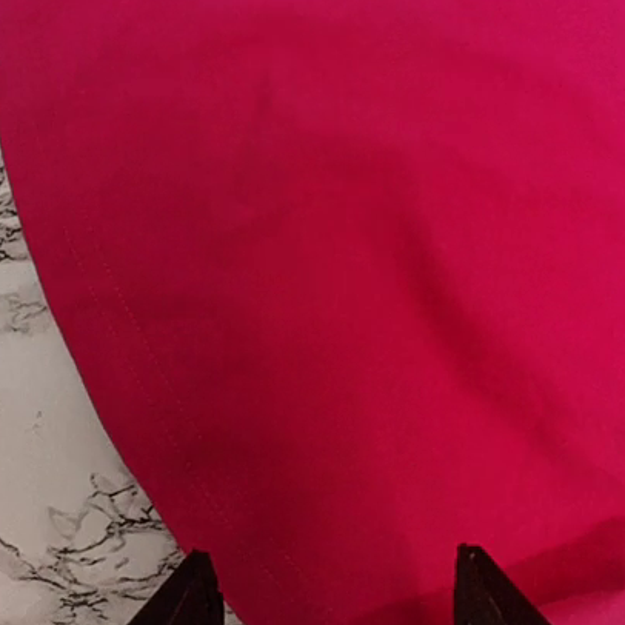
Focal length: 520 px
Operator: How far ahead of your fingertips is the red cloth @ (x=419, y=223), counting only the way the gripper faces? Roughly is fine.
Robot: Approximately 86 mm.
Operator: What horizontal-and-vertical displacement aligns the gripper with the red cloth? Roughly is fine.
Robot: Right: 25 mm / up: 45 mm.
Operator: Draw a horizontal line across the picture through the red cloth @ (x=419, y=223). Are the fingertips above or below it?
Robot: Below.
